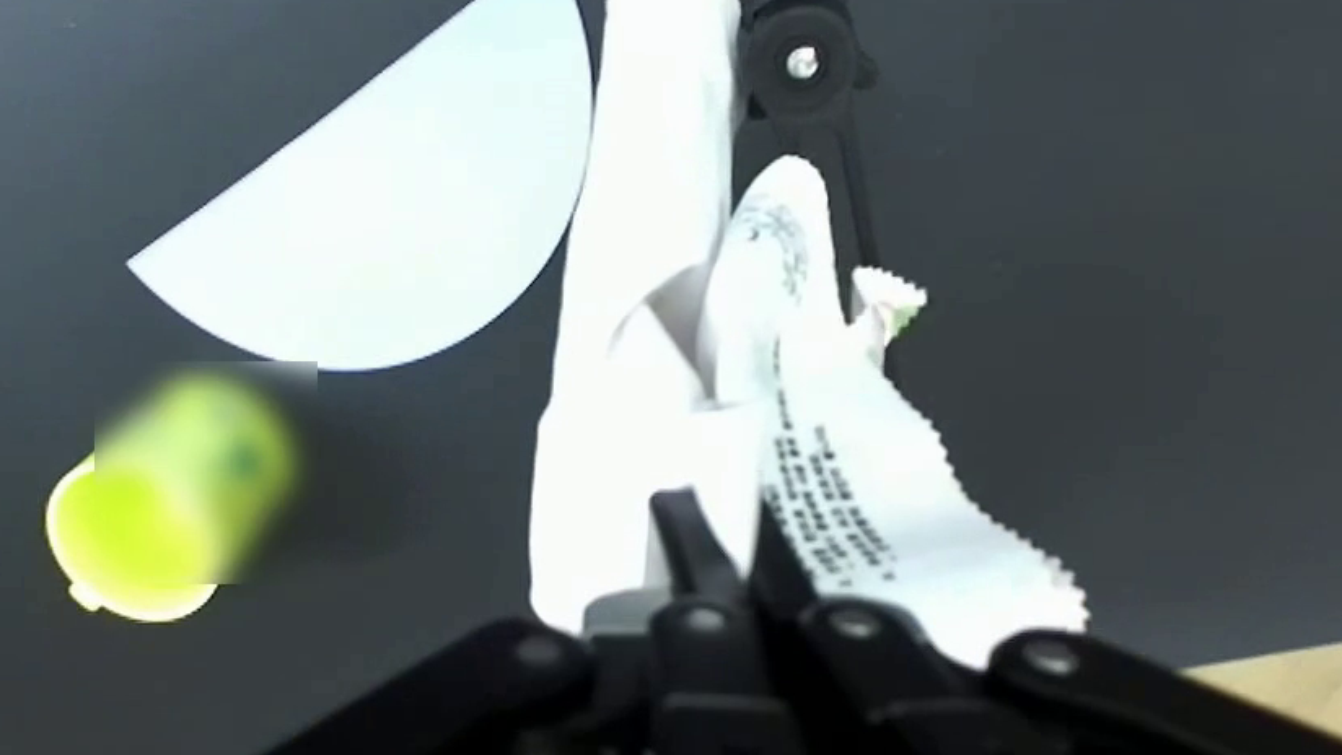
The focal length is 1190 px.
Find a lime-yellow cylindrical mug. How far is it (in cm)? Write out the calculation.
Location: (163, 508)
Edge pixels: (74, 598), (271, 402)
Size in pixels = sqrt((271 - 74)^2 + (598 - 402)^2) = 278 px
Physical size: about 13.6 cm
Depth = focal length * physical size / size in pixels = 1190 * 13.6 / 278 = 58.2 cm
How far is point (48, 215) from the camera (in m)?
0.595
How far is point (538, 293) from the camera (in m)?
0.559
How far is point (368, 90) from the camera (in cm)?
53.2
